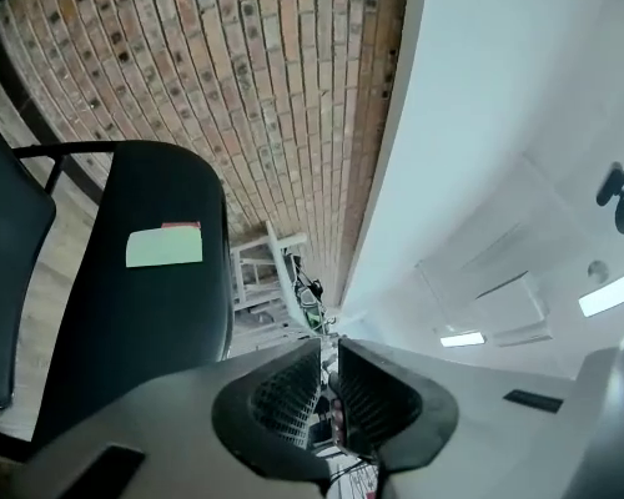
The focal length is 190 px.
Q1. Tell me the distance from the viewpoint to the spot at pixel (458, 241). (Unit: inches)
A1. That's 85.3in.

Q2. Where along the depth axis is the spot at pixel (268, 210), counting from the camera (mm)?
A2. It's 1053mm away.

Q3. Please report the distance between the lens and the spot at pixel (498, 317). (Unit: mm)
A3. Approximately 1521mm.

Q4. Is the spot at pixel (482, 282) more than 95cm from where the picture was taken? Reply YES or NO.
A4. YES

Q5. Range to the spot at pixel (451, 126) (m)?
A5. Roughly 0.691m.

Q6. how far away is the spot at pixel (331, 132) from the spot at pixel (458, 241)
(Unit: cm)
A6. It comes to 243.5cm.

